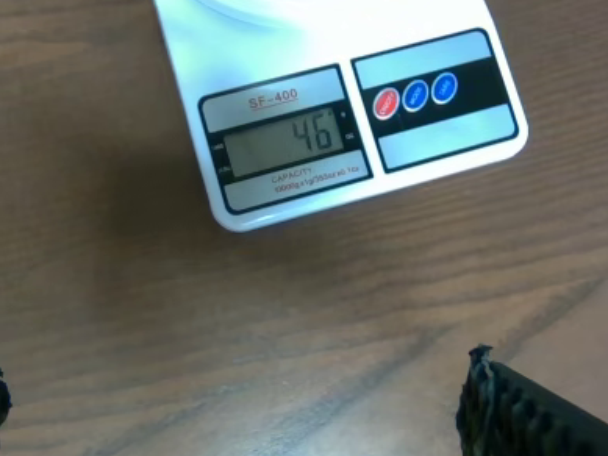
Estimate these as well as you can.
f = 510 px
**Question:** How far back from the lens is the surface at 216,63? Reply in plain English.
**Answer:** In camera coordinates, the surface at 216,63 has a depth of 8.8 in.

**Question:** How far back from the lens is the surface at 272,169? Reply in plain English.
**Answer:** In camera coordinates, the surface at 272,169 has a depth of 8.8 in.

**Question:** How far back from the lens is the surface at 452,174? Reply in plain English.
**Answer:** In camera coordinates, the surface at 452,174 has a depth of 9.9 in.

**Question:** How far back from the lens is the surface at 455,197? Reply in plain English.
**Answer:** In camera coordinates, the surface at 455,197 has a depth of 9.9 in.

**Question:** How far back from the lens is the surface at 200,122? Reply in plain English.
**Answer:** In camera coordinates, the surface at 200,122 has a depth of 8.7 in.

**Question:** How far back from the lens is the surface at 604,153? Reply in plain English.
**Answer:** In camera coordinates, the surface at 604,153 has a depth of 10.5 in.

